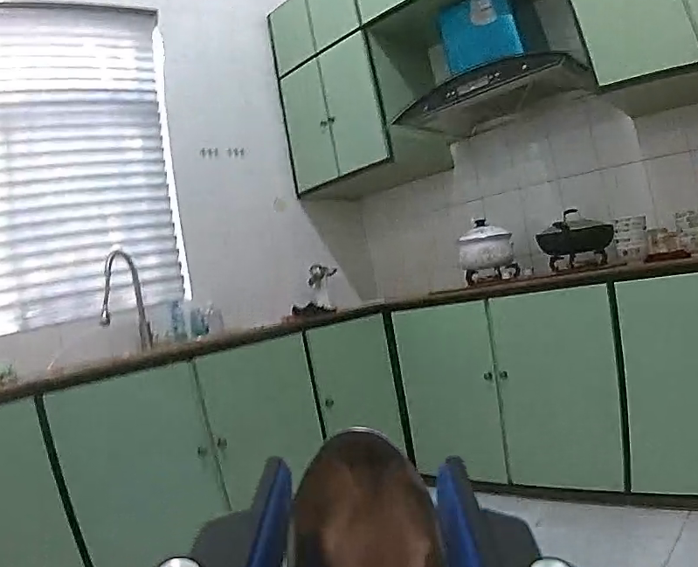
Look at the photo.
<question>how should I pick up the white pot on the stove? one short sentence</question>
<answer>Treat it as possibly hot and lift it level by its side handles, not by the lid knob.</answer>
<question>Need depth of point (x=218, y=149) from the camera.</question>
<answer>approx. 2.40 meters</answer>
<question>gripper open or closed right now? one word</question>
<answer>Open</answer>
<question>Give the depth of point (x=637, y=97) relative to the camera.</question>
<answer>approx. 1.58 meters</answer>
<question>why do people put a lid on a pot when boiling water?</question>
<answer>It traps heat, so it boils faster</answer>
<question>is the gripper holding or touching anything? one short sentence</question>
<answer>I can't see it holding any kitchen item, though a rounded brown, shiny shape sits between the blue-lined jaws and may be part of the device.</answer>
